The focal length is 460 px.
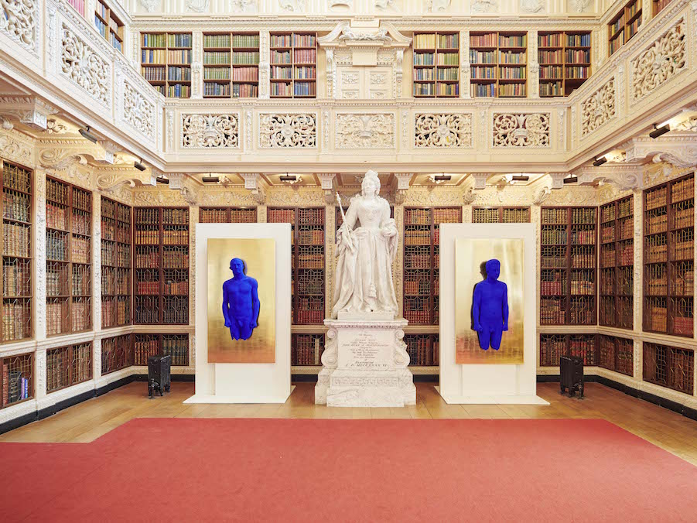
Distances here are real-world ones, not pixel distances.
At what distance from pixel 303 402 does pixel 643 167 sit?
16.6ft

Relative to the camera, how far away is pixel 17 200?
4.72 metres

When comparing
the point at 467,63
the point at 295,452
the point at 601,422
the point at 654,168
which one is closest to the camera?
the point at 295,452

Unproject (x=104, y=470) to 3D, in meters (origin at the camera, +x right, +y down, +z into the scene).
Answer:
(-1.82, 1.56, 3.48)

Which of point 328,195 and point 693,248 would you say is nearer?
point 693,248

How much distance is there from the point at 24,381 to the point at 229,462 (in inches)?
102

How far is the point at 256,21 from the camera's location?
6550 millimetres

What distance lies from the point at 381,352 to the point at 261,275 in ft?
5.71

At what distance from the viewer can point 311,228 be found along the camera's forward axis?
7.04 metres

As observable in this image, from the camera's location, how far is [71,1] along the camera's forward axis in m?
5.35

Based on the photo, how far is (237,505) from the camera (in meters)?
2.93

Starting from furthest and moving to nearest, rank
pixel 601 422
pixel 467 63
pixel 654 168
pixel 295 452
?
1. pixel 467 63
2. pixel 654 168
3. pixel 601 422
4. pixel 295 452

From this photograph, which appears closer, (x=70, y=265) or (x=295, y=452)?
(x=295, y=452)

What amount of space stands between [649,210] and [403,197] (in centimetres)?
309

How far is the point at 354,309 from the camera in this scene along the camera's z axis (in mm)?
5528

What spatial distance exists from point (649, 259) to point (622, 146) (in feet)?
5.59

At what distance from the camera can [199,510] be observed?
2.88 m

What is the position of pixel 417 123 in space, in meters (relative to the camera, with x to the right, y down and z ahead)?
(0.87, -1.74, 5.75)

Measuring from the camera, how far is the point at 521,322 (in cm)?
566

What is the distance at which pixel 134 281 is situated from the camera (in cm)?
687

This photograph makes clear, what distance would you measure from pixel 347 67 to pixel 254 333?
3.88 metres

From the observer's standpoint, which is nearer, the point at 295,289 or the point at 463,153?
the point at 463,153

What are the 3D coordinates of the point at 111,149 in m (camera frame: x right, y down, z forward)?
(-2.44, -1.15, 4.81)
